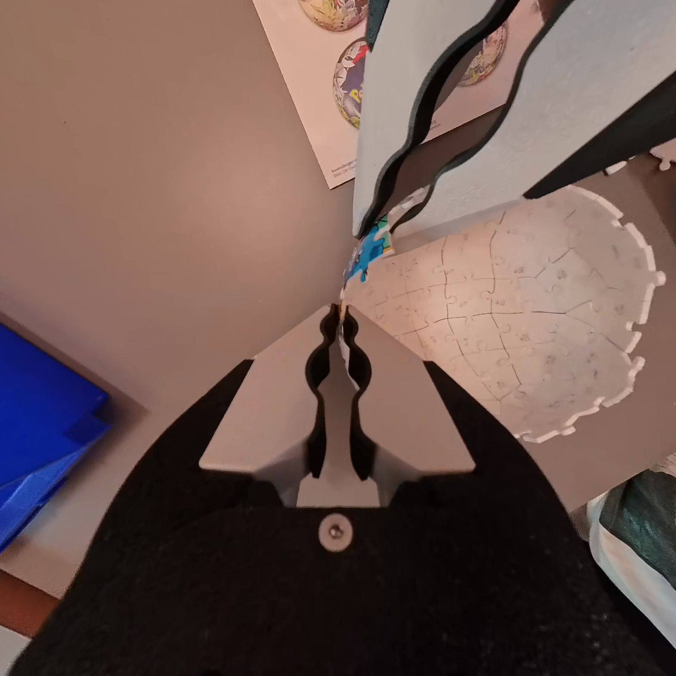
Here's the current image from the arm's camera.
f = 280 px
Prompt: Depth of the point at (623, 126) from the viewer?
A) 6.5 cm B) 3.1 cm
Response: A

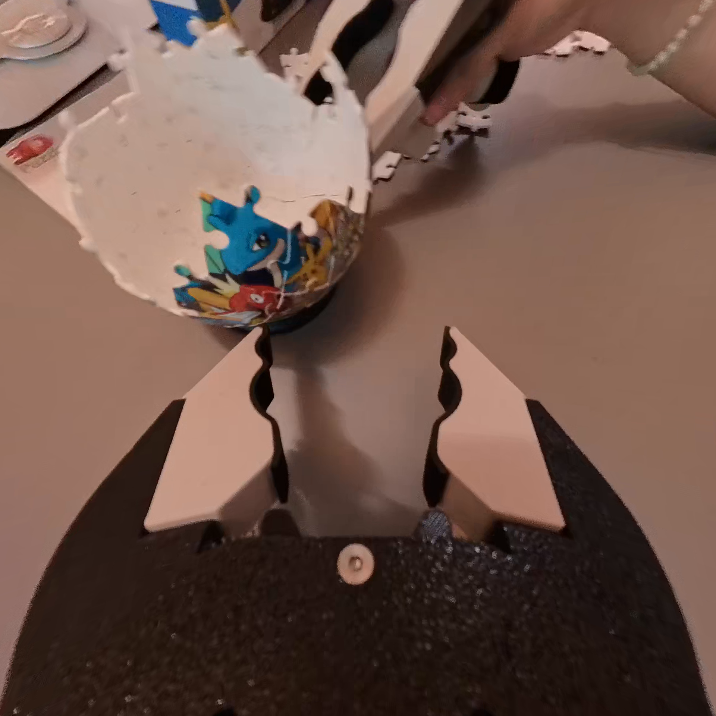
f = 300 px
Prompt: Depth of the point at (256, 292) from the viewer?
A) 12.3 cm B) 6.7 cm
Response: A

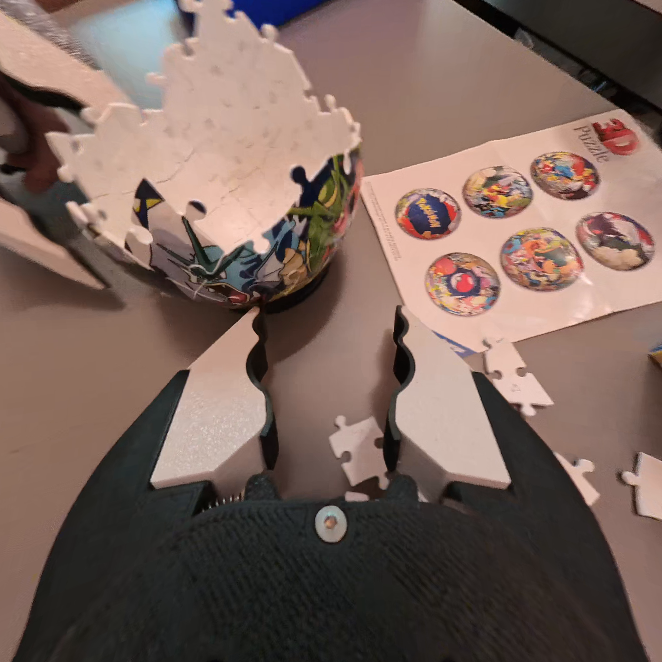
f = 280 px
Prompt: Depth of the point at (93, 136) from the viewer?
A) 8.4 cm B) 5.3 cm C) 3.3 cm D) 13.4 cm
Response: D

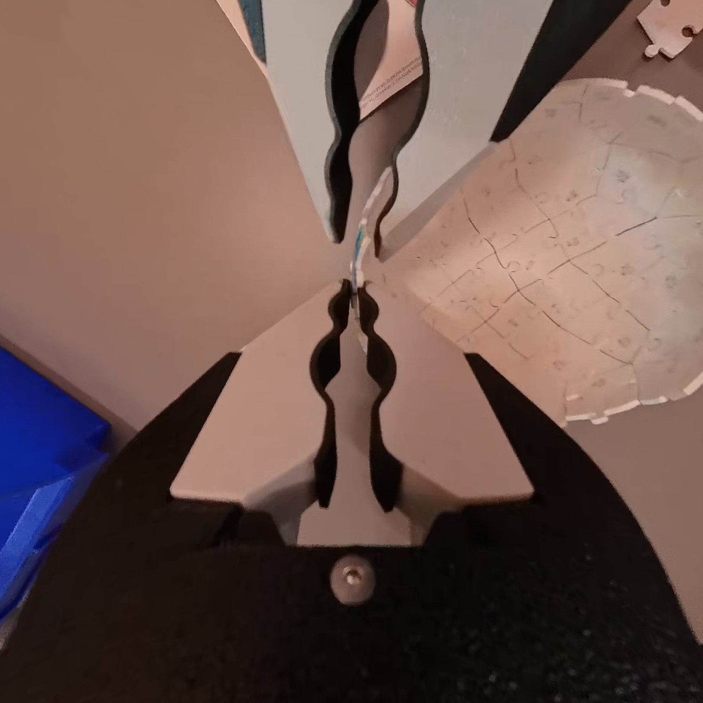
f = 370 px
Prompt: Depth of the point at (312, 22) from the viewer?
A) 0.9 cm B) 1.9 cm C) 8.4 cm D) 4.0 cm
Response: C

